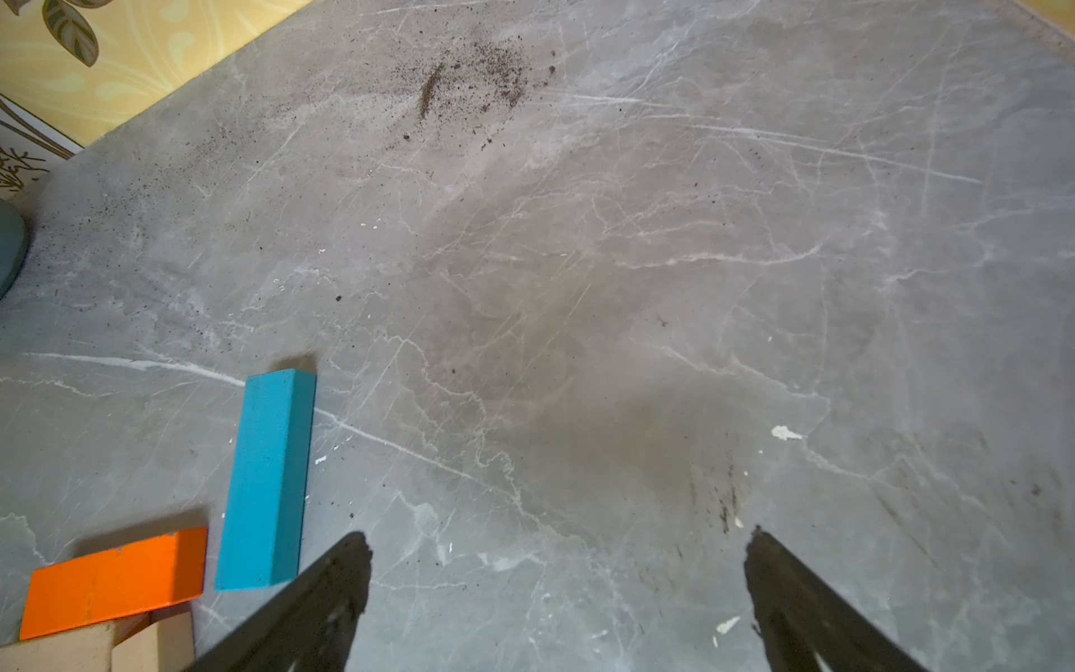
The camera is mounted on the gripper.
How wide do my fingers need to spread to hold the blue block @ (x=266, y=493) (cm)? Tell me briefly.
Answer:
Best guess: 3.5 centimeters.
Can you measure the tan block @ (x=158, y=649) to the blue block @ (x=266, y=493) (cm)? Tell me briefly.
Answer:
Estimated: 7.7 centimeters.
